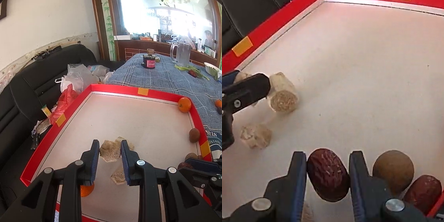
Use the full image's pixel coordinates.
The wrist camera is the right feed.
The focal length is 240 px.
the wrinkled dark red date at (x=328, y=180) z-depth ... 108 mm.
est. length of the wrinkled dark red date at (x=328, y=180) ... 28 mm.
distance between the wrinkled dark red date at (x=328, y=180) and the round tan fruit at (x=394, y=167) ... 33 mm.
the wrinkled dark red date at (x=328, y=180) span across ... 18 mm.
